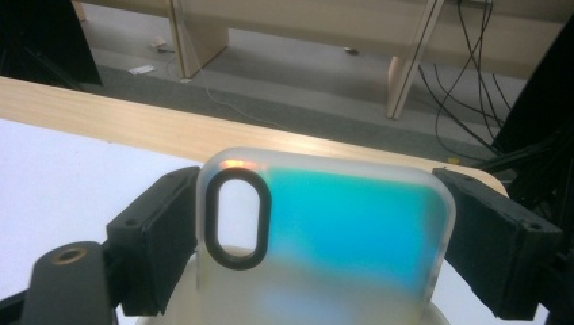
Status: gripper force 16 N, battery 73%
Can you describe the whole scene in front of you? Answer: My black gripper is holding a frosted, translucent phone case with a blue sheen above a white surface with a light wood edge. Beyond the table there is a grey floor with pale furniture panels, and some dark cables hang on the right.
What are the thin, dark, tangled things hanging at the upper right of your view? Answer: They are black cables.
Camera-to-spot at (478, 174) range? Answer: roughly 0.327 m
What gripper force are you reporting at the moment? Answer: My gripper force is 16 N.
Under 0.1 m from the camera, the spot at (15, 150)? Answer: no
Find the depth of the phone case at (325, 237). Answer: roughly 0.079 m
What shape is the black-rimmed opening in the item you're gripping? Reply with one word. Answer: Oval
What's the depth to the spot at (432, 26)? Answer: roughly 1.269 m
